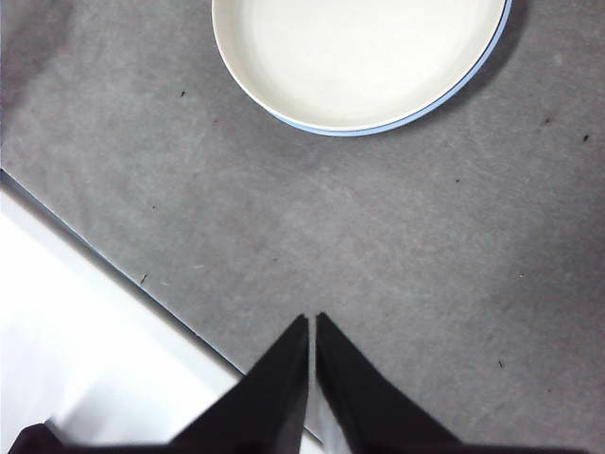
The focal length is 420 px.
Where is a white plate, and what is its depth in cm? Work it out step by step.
Pixel: (359, 52)
Endpoints: (227, 68), (479, 68)
Size in pixels = 479 - 227 = 252 px
Physical size ≈ 17.9 cm
Distance = focal length · physical size / size in pixels = 420 · 17.9 / 252 = 29.8 cm
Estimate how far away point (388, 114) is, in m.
0.292
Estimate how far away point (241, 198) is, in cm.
33.3
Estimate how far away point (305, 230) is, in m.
0.312
